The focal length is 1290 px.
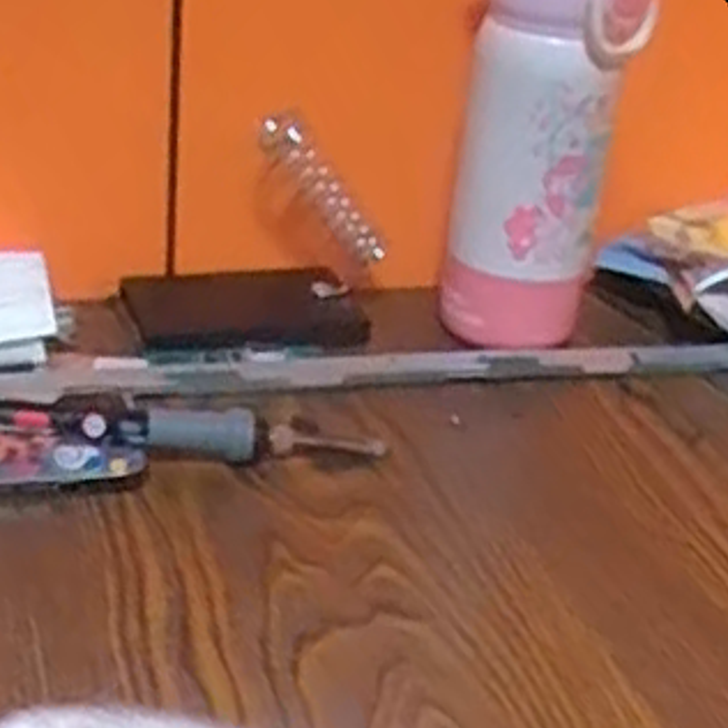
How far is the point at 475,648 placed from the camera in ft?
1.470

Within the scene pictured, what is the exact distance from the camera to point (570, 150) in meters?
0.577

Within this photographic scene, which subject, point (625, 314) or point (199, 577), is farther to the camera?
point (625, 314)

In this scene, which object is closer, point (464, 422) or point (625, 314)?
point (464, 422)

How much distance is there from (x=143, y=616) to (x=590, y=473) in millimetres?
203

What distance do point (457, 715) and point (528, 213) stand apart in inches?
10.19

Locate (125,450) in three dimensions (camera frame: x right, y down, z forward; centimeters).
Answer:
(-9.5, 3.4, 51.1)

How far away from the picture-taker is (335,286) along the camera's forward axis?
0.640 m

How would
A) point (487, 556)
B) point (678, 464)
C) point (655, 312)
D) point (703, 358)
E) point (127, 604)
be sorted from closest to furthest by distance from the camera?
point (127, 604) < point (487, 556) < point (678, 464) < point (703, 358) < point (655, 312)

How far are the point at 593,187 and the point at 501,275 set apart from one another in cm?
5.8

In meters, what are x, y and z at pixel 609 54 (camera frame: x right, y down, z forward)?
(0.103, -0.130, 0.557)

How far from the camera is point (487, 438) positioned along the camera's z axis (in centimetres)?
56.3

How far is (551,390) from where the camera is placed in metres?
0.605

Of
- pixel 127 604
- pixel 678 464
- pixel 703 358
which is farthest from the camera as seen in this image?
pixel 703 358

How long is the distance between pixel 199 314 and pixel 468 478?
7.00 inches

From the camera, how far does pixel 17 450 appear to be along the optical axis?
0.504 meters

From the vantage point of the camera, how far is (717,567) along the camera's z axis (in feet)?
1.632

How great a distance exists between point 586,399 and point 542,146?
11.8cm

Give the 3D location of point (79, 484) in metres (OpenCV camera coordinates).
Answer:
(-0.111, 0.047, 0.500)

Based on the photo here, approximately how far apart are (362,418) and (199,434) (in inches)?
3.19

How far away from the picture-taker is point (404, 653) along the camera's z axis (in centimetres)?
44.3

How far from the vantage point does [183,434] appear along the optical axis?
516 mm

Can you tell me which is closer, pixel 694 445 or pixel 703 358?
pixel 694 445
